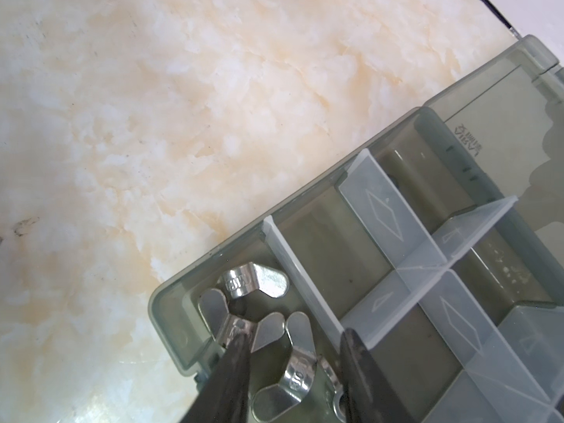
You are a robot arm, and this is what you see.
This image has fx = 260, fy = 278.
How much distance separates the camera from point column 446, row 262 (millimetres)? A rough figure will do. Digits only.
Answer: 132
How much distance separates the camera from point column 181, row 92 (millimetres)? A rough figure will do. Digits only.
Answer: 205
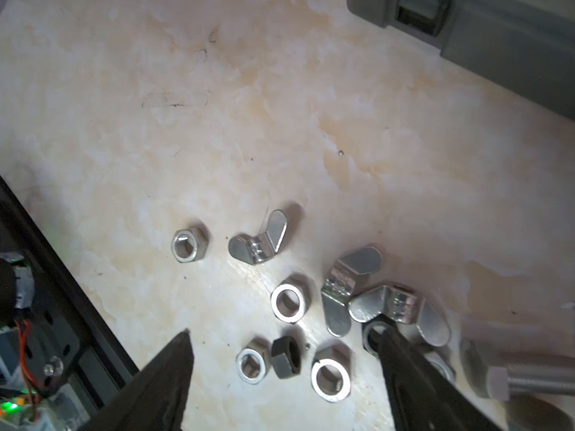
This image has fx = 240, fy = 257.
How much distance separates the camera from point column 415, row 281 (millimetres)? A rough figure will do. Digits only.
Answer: 151
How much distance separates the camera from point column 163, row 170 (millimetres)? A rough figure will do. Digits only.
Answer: 207
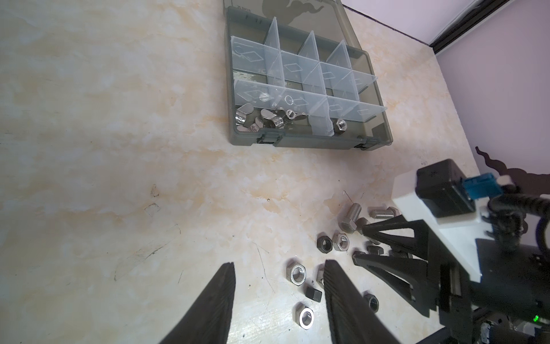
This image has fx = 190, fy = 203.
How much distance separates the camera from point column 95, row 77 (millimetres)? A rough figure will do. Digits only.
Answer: 234
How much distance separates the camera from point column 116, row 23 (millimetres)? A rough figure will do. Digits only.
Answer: 262
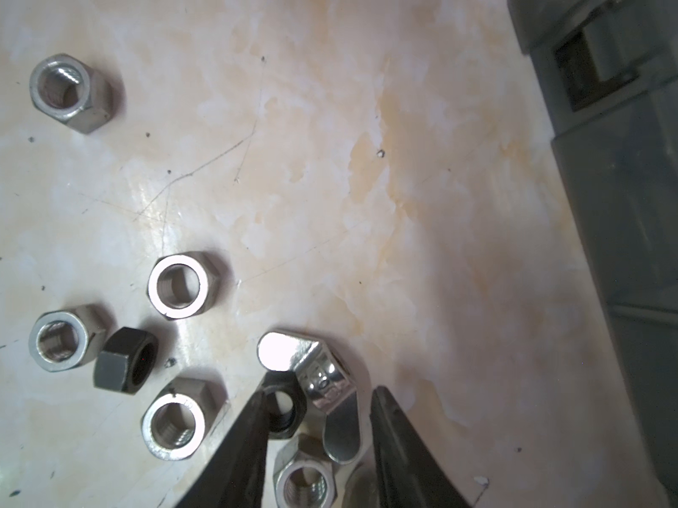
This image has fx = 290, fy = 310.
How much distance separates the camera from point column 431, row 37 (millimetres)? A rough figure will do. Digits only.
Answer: 133
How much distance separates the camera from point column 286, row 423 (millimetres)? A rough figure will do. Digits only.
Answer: 115
